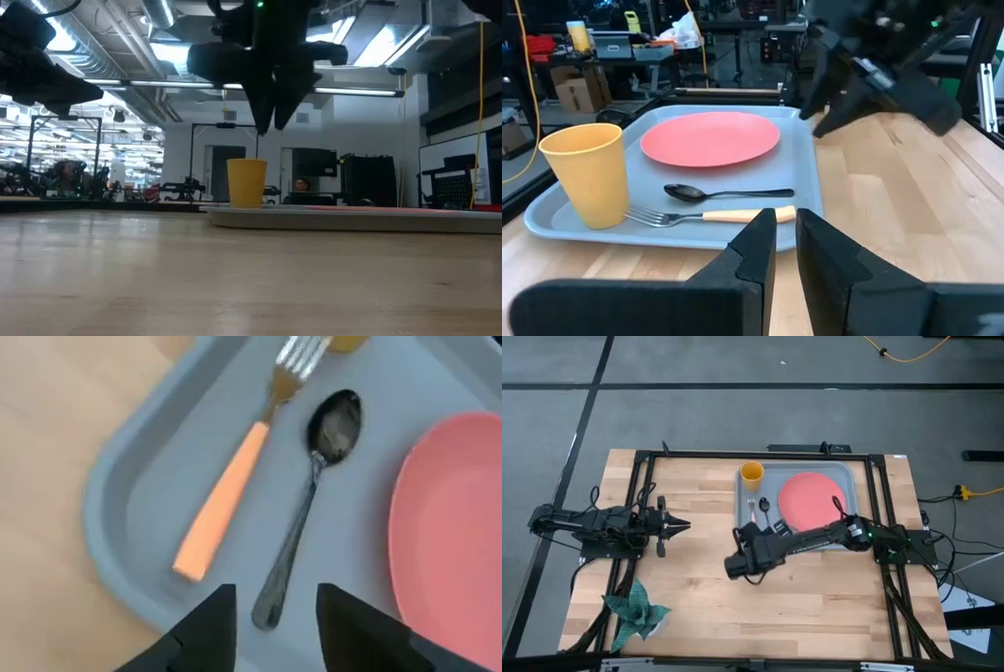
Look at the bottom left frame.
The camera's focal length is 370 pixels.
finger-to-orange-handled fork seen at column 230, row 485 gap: 130 millimeters
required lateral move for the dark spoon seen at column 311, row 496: right
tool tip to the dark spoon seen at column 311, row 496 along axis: 151 millimeters
